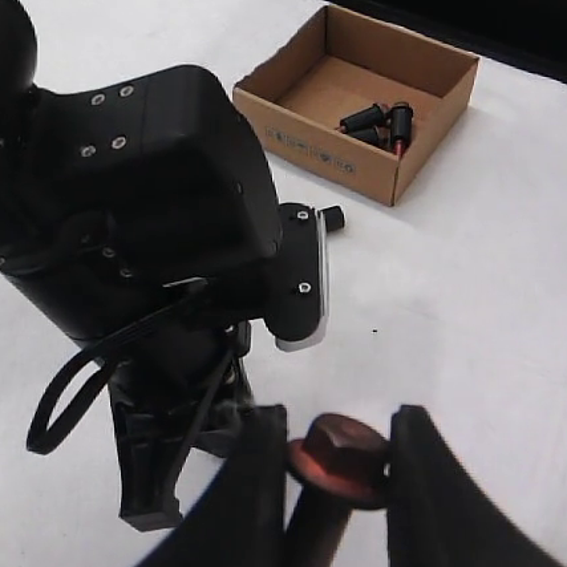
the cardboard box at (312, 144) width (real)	16.4cm
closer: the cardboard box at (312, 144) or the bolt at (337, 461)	the bolt
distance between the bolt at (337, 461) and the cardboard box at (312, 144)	42.6cm
